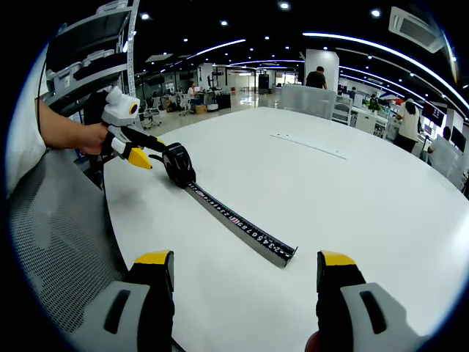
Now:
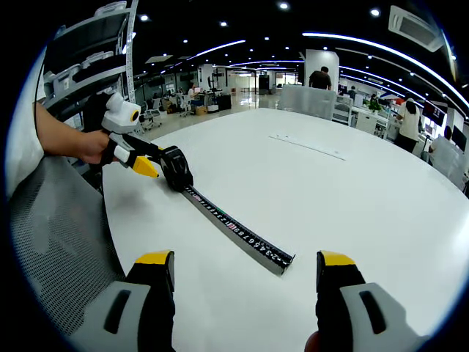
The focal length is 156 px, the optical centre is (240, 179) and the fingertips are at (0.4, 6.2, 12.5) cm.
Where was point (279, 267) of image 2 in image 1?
[282, 259]
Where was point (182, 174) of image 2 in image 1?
[185, 170]
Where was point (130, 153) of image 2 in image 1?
[126, 145]
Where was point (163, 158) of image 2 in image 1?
[166, 154]
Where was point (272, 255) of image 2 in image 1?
[275, 248]
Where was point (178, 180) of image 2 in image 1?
[181, 177]
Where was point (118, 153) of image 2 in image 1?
[115, 145]
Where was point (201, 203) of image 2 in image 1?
[204, 199]
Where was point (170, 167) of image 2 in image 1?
[173, 164]
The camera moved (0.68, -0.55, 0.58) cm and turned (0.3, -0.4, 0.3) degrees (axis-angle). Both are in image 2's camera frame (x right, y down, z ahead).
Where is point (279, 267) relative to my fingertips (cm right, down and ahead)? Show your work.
In image 1: (282, 259)
Lens distortion: too large to triangulate
Depth by eye ≈ 16.5 cm
Right of the camera ≈ 4.8 cm
Down from the camera ≈ 10.7 cm
Offset = (right, down, depth) - fingertips = (4.8, 10.7, 16.5) - (0.4, 6.2, 12.5) = (4.4, 4.5, 4.0) cm
Would closing now pinch that exact spot? no
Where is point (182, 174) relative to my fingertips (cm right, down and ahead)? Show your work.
In image 1: (185, 170)
Lens distortion: small
With the camera's turn undone = (185, 170) rotated by (-0.3, 0.4, -0.3) degrees = (186, 171)
Shift in x = 186 - 182 = 4 px, too small to triangulate
Depth by eye ≈ 30.0 cm
Right of the camera ≈ -11.7 cm
Down from the camera ≈ -1.2 cm
Offset = (right, down, depth) - fingertips = (-11.7, -1.2, 30.0) - (0.4, 6.2, 12.5) = (-12.1, -7.4, 17.5) cm
Would closing now pinch that exact spot? no
